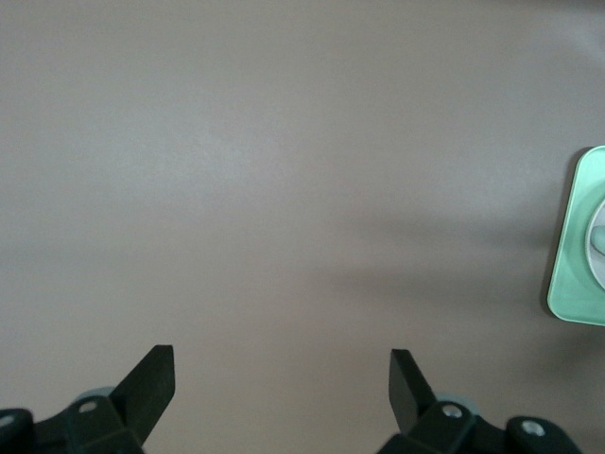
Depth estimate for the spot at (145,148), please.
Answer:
553 mm
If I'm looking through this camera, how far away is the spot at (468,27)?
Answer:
525 mm
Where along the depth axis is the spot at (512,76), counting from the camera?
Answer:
531 mm
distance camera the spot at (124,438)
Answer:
85 mm
